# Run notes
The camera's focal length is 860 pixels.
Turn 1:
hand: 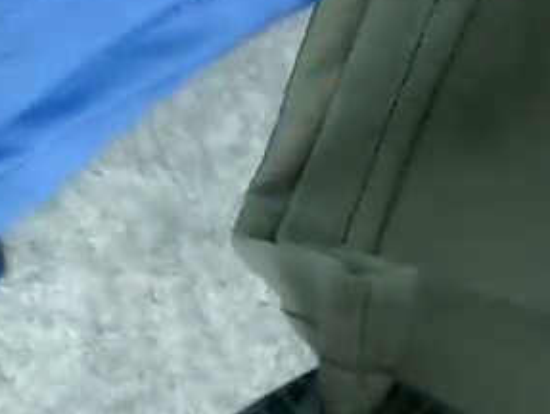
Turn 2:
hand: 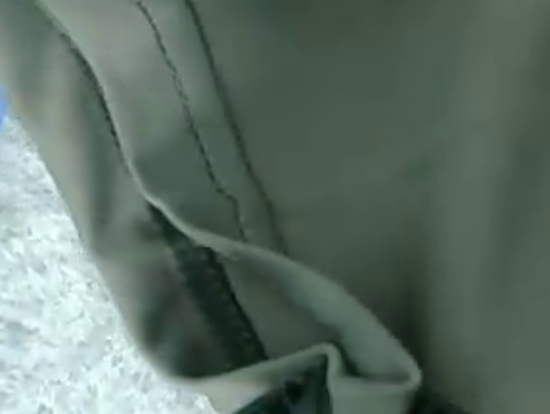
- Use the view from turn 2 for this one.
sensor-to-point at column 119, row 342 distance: 209 mm
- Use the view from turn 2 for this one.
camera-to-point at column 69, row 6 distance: 149 mm
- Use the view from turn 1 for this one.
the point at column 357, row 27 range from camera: 158 mm
